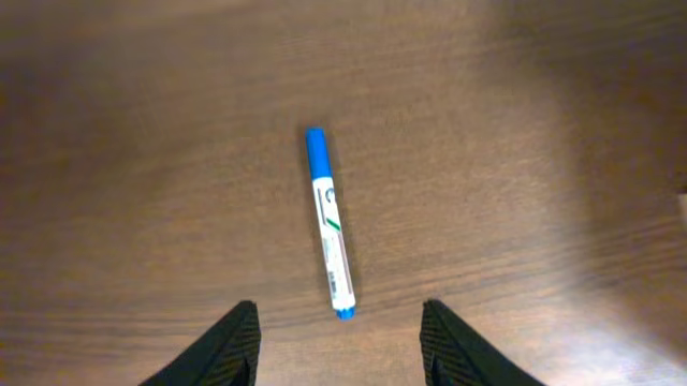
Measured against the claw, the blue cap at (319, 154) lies left.
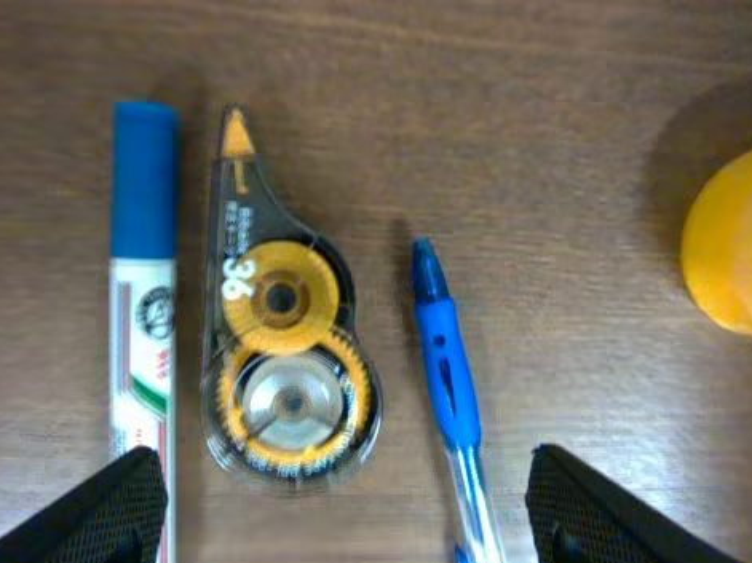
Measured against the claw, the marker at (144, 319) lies left.
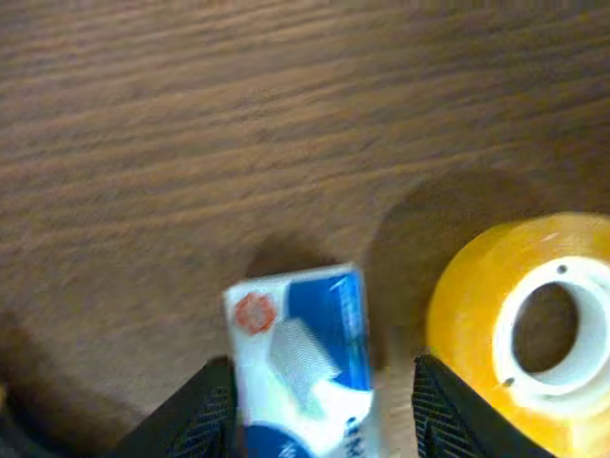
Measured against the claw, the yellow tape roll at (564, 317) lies right.
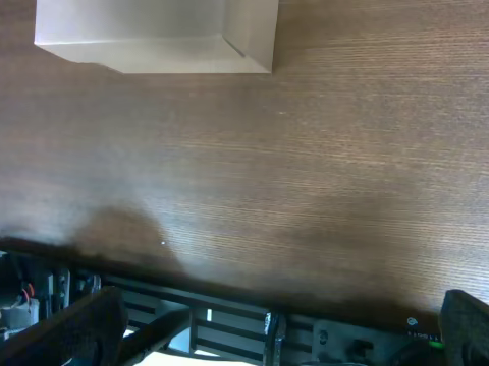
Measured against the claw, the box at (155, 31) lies left.
